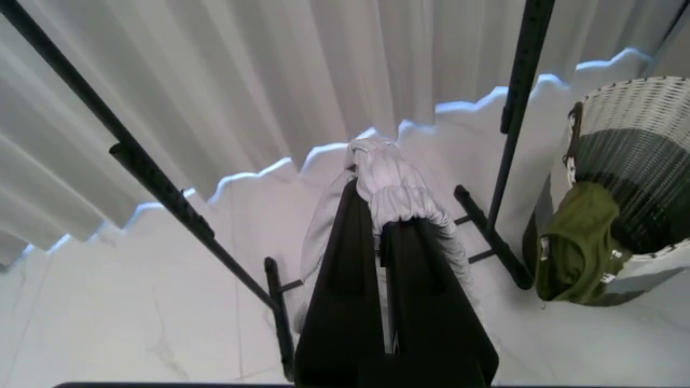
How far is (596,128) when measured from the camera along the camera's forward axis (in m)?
0.892

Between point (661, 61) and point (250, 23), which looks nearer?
point (250, 23)

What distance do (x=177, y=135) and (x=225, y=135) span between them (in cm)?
17.1

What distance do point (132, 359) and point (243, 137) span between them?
846 mm

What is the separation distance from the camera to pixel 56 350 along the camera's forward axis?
1.169 m

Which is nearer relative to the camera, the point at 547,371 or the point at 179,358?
the point at 547,371

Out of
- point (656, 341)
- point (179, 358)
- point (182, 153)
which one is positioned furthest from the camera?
point (182, 153)

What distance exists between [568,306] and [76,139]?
1.657 meters

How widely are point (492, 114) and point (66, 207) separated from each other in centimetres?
176.0

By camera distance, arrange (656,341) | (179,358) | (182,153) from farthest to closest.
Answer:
(182,153) → (179,358) → (656,341)

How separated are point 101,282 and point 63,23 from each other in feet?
2.956

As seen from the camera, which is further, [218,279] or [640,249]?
[218,279]

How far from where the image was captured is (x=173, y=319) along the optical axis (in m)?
1.163

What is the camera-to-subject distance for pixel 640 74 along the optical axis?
1423 mm

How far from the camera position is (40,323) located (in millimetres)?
1249

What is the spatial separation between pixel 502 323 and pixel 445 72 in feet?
3.048

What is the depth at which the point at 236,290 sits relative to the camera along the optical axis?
3.889ft

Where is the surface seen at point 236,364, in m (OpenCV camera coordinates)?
(-0.318, 0.505, 1.032)

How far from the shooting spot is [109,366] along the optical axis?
3.613ft

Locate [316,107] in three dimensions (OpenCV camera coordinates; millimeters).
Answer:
(-105, -343, 1353)

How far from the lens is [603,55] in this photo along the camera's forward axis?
1.474 meters

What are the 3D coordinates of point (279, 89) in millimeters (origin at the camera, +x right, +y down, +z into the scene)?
(-227, -376, 1240)

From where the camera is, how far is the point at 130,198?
1.459m
